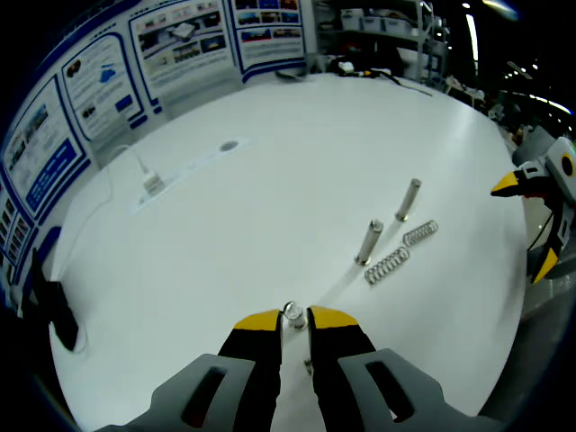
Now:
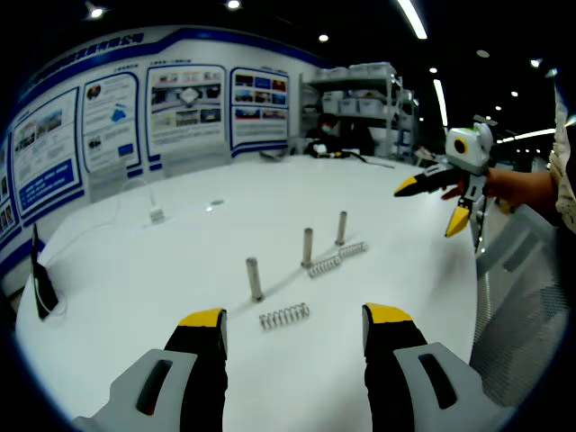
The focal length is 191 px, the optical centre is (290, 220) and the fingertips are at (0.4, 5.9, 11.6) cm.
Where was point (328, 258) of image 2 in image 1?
[391, 253]
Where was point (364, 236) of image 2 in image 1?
[427, 204]
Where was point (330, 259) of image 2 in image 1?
[394, 255]
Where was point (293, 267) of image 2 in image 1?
[345, 267]
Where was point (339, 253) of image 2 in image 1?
[404, 240]
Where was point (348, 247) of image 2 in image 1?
[414, 230]
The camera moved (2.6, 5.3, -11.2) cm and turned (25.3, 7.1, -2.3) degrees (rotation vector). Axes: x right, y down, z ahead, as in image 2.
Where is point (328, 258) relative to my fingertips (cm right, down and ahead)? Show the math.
Same point in image 1: (391, 253)
Lens distortion: noticeable, but triangulation still works here
Corrected for the turn = (391, 253) rotated by (-25.3, -7.1, 2.3) degrees = (375, 353)
Shift in y = 353 - 258 = 95 px
Pixels from centre = 353 - 220 = 133 px
Depth = (focal length * move down - pixels from centre * move ahead) / shift = (191 * 5.3 - 133 * (-11.2)) / 95 = (1012.3 - (-1489.6)) / 95 = 2501.9 / 95 = 26.3 cm
Right of the camera ≈ 5.3 cm
Down from the camera ≈ 5.4 cm
Offset = (right, down, depth) - fingertips = (5.3, 5.4, 26.3) - (0.4, 5.9, 11.6) = (4.9, -0.5, 14.7) cm
Between the fingers? no
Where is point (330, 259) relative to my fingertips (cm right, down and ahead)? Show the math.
Same point in image 1: (394, 255)
Lens distortion: noticeable, but triangulation still works here
Corrected for the turn = (394, 255) rotated by (-25.3, -7.1, 2.3) degrees = (379, 356)
Shift in y = 356 - 259 = 97 px
Pixels from centre = 356 - 220 = 136 px
Depth = (focal length * move down - pixels from centre * move ahead) / shift = (191 * 5.3 - 136 * (-11.2)) / 97 = (1012.3 - (-1523.2)) / 97 = 2535.5 / 97 = 26.1 cm
Right of the camera ≈ 5.7 cm
Down from the camera ≈ 5.5 cm
Offset = (right, down, depth) - fingertips = (5.7, 5.5, 26.1) - (0.4, 5.9, 11.6) = (5.3, -0.4, 14.5) cm
Between the fingers? no
